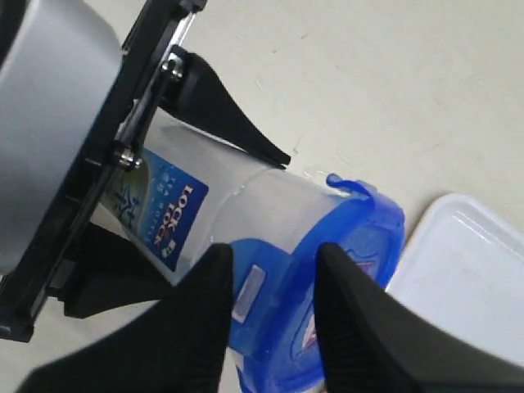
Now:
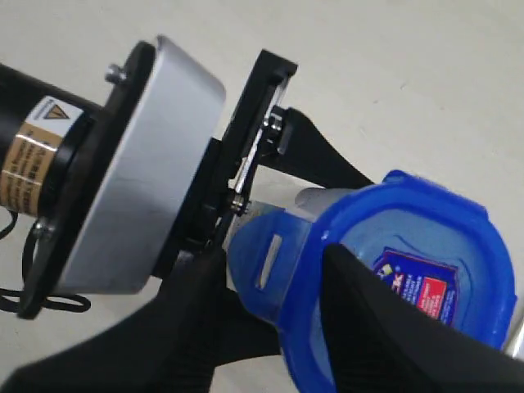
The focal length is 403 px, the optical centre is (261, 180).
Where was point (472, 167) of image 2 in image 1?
[374, 115]
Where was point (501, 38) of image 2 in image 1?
out of view
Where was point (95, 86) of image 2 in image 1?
out of view
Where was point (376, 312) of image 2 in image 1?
on the gripper
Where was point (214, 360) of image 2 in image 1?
on the gripper
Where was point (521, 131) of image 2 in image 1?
[420, 82]
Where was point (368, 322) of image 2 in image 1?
on the gripper
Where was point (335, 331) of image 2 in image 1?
on the gripper
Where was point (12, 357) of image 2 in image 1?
out of view
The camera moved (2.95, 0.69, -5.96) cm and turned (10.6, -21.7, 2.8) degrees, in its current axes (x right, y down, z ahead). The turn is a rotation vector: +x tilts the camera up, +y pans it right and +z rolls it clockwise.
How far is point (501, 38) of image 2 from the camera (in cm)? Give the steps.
In image 1: out of view, so can't triangulate
Depth by eye ≈ 33.9 cm
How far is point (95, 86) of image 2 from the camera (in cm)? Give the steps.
In image 1: out of view, so can't triangulate
Depth by eye ≈ 38.4 cm
